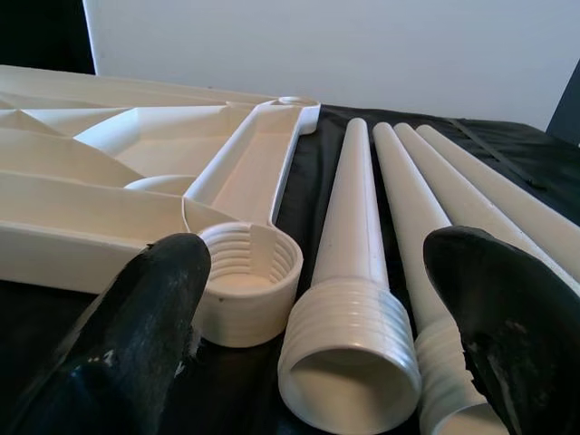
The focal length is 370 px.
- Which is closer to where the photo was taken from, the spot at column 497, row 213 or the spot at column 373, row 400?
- The spot at column 373, row 400.
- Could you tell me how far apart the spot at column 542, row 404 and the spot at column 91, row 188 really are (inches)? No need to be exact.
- 7in.
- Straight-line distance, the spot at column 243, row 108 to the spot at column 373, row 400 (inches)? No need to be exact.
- 13in.
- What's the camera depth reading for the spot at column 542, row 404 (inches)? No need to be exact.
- 2in.
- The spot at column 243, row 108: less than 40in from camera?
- Yep.
